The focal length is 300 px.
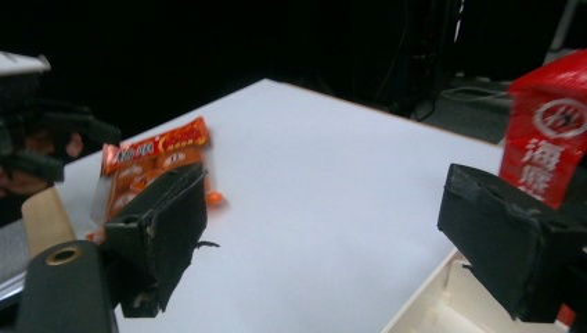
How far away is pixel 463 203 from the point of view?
8.5 cm

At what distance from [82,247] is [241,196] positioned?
361 millimetres

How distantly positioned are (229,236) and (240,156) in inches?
6.78

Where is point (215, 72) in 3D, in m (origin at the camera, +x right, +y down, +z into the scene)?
(-0.363, -0.436, 1.408)

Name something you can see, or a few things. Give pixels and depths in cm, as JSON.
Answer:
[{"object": "red pouch", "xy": [547, 132], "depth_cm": 18.8}]

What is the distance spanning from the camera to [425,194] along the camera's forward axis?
375mm

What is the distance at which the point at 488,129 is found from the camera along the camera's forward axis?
5.137ft

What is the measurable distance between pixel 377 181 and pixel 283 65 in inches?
56.00

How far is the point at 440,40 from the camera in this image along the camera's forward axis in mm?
1476

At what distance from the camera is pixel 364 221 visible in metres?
0.354

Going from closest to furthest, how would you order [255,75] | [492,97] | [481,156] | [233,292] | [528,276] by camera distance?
[528,276] → [233,292] → [481,156] → [255,75] → [492,97]

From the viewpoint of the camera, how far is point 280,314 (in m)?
0.278

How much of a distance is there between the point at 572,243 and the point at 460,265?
193mm

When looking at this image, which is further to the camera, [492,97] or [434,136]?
[492,97]

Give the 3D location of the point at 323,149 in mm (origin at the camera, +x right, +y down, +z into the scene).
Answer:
(49, -27, 486)

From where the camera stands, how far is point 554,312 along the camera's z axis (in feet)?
0.220

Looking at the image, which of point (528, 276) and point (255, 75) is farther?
point (255, 75)

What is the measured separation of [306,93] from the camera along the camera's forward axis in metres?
0.673
